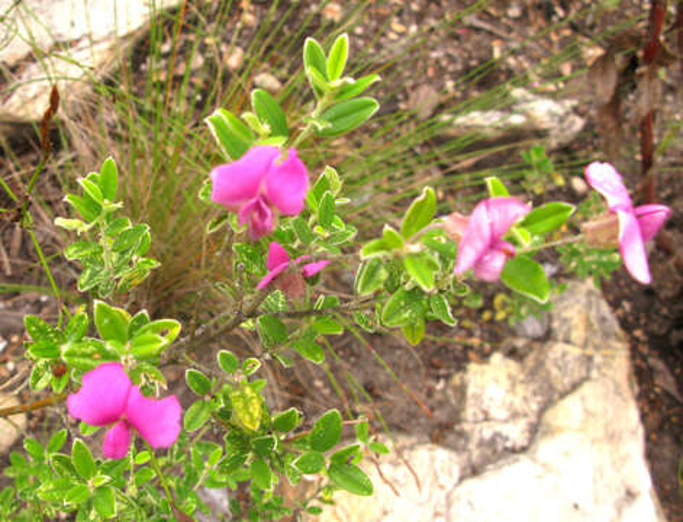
The flower petal seen at (x=474, y=238) — real length? roughly 15 millimetres
Could you tell me how long the magenta flower seen at (x=628, y=218) is in the real world? roughly 26 millimetres
Give the depth of the plant stem seen at (x=551, y=244) relative to the camera. roughly 176 millimetres
dist the green leaf seen at (x=348, y=115) to the plant stem seen at (x=551, y=244)? roughly 58 millimetres
How wide must the gripper open to fit around the green leaf seen at (x=348, y=115)? roughly 7 millimetres
Do you know how wide the plant stem seen at (x=551, y=244) is? roughly 1 millimetre
